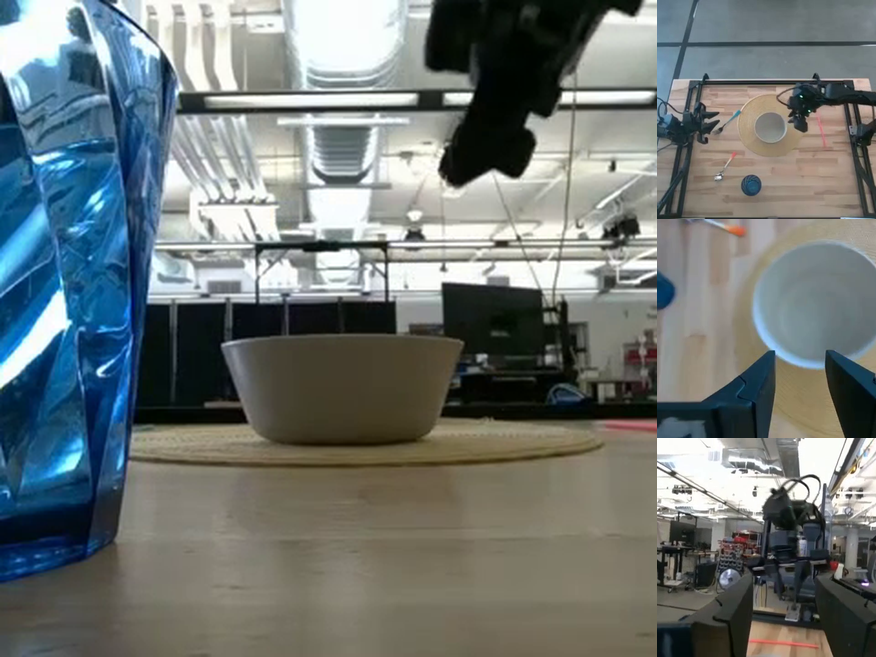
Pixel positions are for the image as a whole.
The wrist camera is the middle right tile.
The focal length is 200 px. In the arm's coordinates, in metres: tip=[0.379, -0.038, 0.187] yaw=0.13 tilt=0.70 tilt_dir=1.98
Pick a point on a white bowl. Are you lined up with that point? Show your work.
White bowl: pixel (820, 304)
Spot straight below the gripper: (822, 379)
Offset right in the picture ≈ 0.004 m
Offset up in the picture ≈ 0.112 m
Picture right, in the arm's axes = (cos(yaw), sin(yaw)) = (cos(0.13), sin(0.13)) = (0.992, 0.130)
Picture up, in the arm's axes = (-sin(yaw), cos(yaw)) = (-0.130, 0.992)
Move = offset right × picture right + offset up × picture up = 0.004 × (0.992, 0.130) + 0.112 × (-0.130, 0.992) = (-0.011, 0.112) m
Target = tip + move = (0.379, -0.038) + (-0.011, 0.112) = (0.368, 0.074) m
Length of the move = √((-0.011)² + 0.112²) = 0.113 m
Lined up (within 0.02 m)? 0.113 ≥ 0.02, so no
